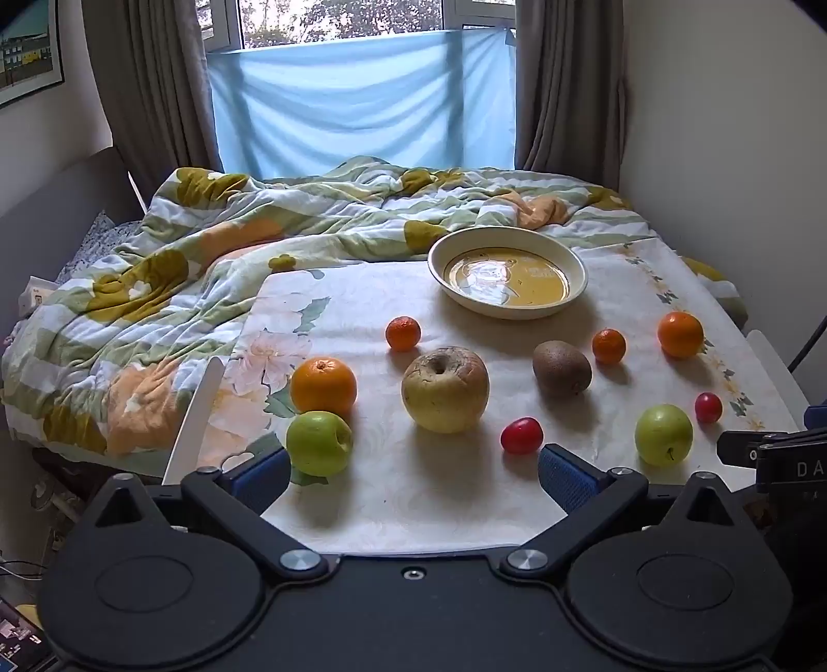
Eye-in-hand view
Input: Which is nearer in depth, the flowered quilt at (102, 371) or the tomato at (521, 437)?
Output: The tomato.
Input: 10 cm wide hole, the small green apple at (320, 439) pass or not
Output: Yes.
